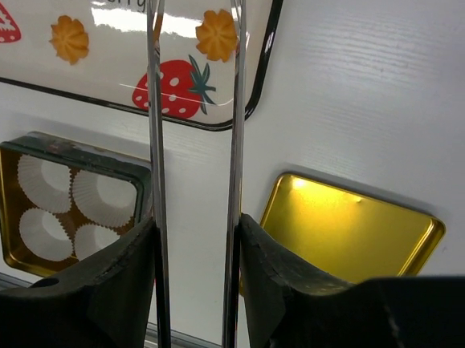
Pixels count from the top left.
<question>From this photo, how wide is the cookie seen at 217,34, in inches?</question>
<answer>The true width of the cookie seen at 217,34 is 1.5 in.</answer>
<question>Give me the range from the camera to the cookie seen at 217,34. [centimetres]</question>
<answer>The cookie seen at 217,34 appears at a camera distance of 29.2 cm.</answer>
